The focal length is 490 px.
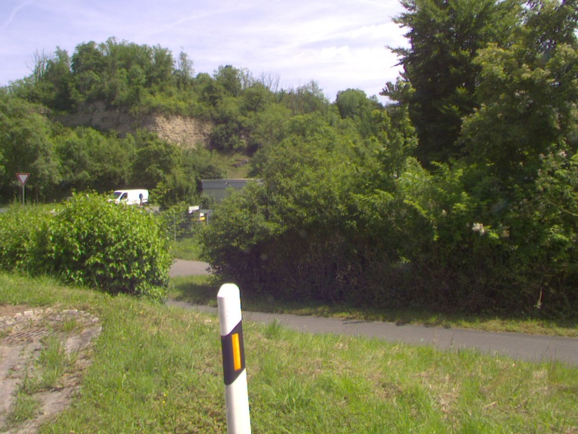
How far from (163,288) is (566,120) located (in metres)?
9.11

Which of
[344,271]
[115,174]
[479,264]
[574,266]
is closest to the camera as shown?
[574,266]

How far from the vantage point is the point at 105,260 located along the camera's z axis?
765 cm

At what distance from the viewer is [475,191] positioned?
12.0m

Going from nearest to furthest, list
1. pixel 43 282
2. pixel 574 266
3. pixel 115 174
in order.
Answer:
1. pixel 43 282
2. pixel 574 266
3. pixel 115 174

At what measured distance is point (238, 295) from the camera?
1502 cm

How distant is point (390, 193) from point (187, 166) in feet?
219

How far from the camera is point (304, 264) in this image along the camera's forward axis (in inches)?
549

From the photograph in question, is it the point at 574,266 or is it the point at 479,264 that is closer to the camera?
the point at 574,266

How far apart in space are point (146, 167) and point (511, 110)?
59336mm

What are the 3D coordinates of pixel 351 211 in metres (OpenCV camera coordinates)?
(1.56, -0.14, 13.03)

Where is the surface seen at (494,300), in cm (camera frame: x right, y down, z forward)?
(449, 176, 1156)

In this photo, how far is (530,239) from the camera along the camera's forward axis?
11.0 m

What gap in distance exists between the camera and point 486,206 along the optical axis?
11311 mm

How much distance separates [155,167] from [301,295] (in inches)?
2129

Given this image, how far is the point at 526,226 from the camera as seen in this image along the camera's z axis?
35.9 ft

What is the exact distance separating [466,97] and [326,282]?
1110cm

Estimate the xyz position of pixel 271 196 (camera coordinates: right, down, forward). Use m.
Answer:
(-0.56, -0.59, 15.19)

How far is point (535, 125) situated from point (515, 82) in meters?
1.05

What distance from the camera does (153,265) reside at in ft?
26.4

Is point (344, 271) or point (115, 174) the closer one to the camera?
point (344, 271)

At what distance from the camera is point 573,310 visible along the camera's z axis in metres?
10.1

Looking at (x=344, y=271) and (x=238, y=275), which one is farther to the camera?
(x=238, y=275)
